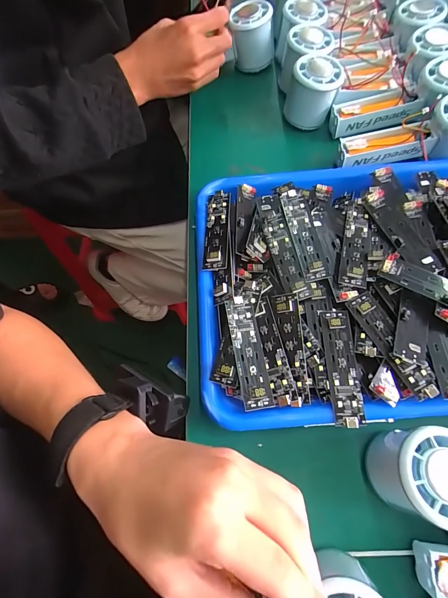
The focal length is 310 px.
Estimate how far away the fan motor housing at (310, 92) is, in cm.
37.8
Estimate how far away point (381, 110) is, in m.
0.357
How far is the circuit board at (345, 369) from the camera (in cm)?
25.3
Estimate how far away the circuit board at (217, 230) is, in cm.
31.0
